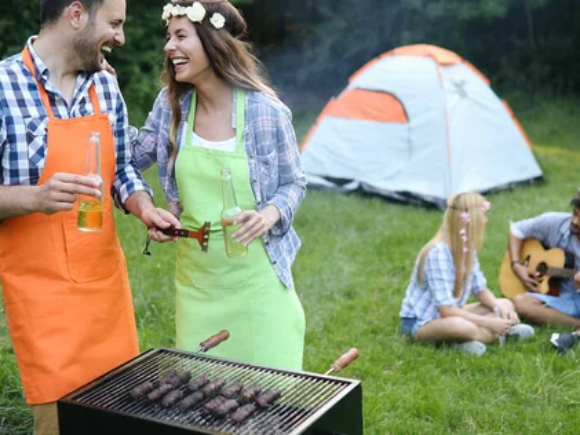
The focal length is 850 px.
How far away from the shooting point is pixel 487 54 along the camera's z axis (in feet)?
49.7

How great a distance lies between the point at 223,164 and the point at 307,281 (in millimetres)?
3241

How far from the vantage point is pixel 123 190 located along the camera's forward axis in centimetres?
303

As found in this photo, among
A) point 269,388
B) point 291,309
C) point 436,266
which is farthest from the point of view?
point 436,266

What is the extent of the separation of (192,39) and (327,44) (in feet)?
37.1

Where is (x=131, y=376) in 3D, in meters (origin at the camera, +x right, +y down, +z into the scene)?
(-0.50, 0.51, 2.71)

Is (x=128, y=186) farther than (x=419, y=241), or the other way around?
(x=419, y=241)

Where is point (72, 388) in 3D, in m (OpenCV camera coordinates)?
(-0.70, 0.55, 2.76)

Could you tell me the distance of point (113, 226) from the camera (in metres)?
2.92

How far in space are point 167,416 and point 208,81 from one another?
1.22 meters

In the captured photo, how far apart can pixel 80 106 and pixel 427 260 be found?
282cm

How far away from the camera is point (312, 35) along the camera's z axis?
47.3 feet

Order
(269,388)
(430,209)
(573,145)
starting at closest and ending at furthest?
(269,388) < (430,209) < (573,145)

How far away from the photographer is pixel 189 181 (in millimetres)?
2999

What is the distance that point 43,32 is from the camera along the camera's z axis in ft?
9.07

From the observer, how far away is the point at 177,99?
309 cm

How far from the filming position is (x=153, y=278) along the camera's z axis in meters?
6.06

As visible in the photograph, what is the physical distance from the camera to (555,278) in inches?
226

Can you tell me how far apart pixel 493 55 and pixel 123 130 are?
42.8 feet

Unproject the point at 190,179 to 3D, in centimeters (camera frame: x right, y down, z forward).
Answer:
(-35, -13, 300)

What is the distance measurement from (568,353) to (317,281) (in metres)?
1.89

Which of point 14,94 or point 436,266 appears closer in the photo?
point 14,94

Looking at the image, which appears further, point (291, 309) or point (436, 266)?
point (436, 266)
